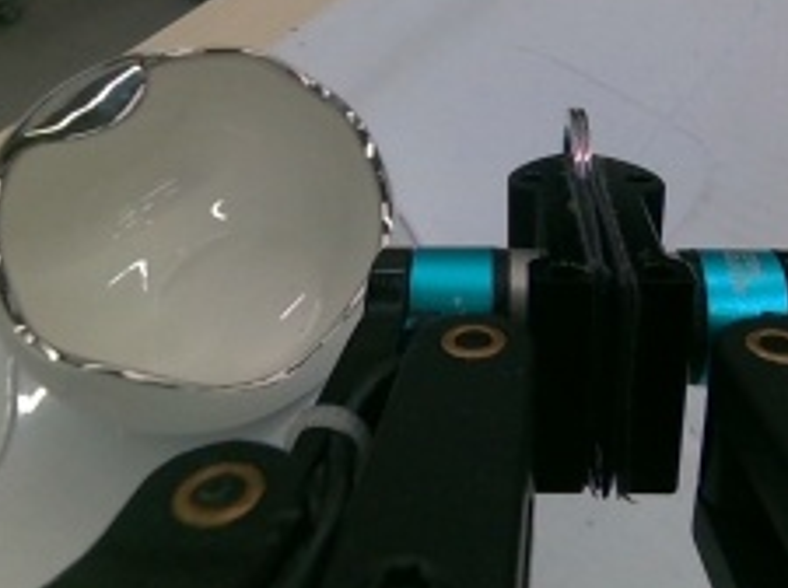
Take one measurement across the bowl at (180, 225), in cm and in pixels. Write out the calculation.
True span ≈ 13.0 cm
Edges: (107, 416), (246, 53)
Span in the image = sqrt((246 - 107)^2 + (416 - 53)^2) = 389 px
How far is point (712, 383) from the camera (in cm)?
7.4
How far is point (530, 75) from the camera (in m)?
0.417
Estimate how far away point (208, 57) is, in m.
0.273
